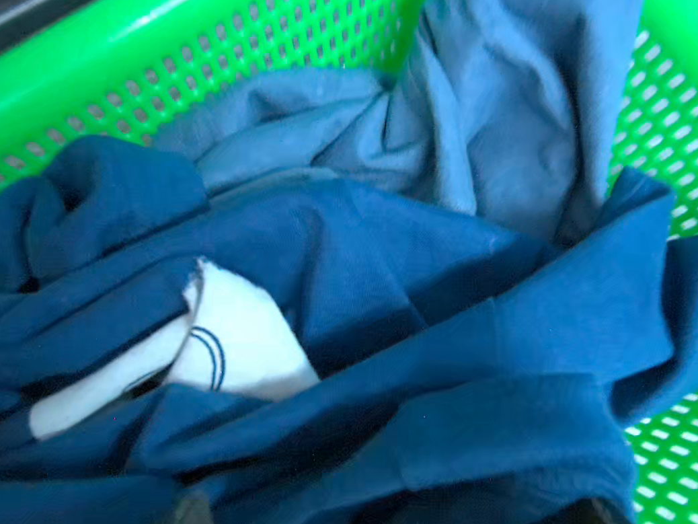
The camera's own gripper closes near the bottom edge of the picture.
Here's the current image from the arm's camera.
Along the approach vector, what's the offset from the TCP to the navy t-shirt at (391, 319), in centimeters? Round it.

6cm

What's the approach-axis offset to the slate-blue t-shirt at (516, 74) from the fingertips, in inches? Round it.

5in

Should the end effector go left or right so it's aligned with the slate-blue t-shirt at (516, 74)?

Right

